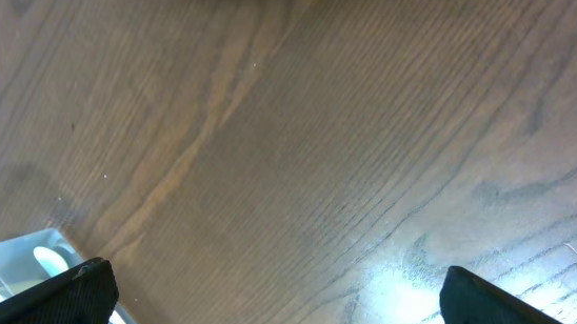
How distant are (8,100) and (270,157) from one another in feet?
1.037

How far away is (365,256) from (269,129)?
13.0 cm

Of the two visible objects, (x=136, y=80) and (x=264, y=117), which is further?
(x=136, y=80)

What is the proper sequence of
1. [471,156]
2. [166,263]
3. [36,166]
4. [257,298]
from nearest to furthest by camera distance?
[471,156]
[257,298]
[166,263]
[36,166]

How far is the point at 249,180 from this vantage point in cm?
29.8

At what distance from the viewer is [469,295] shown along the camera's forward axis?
0.082 metres

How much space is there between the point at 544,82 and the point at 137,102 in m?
0.323

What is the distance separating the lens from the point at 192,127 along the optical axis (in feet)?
1.005

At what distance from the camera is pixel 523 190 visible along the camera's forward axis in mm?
240

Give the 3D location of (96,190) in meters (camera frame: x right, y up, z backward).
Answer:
(-0.203, -0.031, -0.351)

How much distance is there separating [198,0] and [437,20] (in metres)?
0.189

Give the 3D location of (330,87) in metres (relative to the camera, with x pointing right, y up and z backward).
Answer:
(0.032, 0.057, -0.267)

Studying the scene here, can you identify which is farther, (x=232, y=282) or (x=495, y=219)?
(x=232, y=282)

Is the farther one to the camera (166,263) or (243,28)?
(166,263)

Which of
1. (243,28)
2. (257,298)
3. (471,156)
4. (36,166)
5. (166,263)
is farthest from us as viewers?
(36,166)

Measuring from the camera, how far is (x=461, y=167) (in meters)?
0.249

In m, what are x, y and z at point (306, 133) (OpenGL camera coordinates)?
(0.015, 0.023, -0.278)

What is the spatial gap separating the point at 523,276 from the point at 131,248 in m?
0.349

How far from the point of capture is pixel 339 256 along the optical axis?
286mm

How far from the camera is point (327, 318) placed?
0.977ft

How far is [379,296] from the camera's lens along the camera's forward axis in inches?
11.10

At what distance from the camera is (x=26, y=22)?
0.344 m

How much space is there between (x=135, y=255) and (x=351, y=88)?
0.272 meters
